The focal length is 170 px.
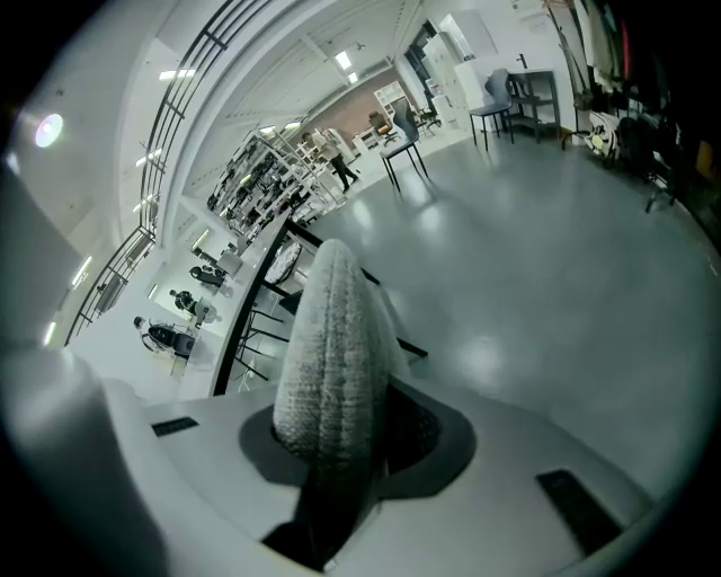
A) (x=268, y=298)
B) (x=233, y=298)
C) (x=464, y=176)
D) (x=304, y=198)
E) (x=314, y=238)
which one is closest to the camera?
(x=233, y=298)

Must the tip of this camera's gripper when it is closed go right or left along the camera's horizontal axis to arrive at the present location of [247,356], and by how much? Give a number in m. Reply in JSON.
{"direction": "left", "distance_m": 1.376}

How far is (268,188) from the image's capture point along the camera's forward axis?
2.529m

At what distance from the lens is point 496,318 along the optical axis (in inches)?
25.82

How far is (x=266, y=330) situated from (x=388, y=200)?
2.047 meters

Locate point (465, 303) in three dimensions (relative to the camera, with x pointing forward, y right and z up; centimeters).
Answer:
(77.7, 51.8, -7.5)

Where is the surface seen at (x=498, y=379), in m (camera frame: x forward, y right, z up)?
(0.528, 0.546, -0.363)

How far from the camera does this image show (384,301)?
1.076m

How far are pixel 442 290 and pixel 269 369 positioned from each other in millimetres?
1583

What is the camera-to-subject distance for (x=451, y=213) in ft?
3.784

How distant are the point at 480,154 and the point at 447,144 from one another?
100.8 cm

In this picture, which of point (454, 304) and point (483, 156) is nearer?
point (454, 304)

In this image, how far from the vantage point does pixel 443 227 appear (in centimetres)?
112.8

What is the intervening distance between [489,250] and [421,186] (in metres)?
1.151

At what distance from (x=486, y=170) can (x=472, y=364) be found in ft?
5.462

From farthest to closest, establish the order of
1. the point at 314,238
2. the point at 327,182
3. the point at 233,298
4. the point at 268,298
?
the point at 327,182 → the point at 268,298 → the point at 314,238 → the point at 233,298

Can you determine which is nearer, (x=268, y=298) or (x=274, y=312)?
(x=274, y=312)

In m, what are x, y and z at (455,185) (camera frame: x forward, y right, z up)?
(1.297, 0.847, 0.944)

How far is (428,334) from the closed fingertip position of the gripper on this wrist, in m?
0.796

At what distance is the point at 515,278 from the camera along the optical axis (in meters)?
0.680

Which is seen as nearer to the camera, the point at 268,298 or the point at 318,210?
the point at 268,298

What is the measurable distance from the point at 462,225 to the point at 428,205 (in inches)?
17.59

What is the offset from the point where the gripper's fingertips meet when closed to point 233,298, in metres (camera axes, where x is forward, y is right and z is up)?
(0.299, -0.350, 0.028)

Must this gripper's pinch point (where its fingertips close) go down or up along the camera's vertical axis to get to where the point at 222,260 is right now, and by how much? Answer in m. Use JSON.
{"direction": "up", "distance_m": 0.171}

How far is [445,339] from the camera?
74.5 centimetres

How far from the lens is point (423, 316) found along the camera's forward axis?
87.7 cm

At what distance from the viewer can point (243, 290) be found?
14.46 inches
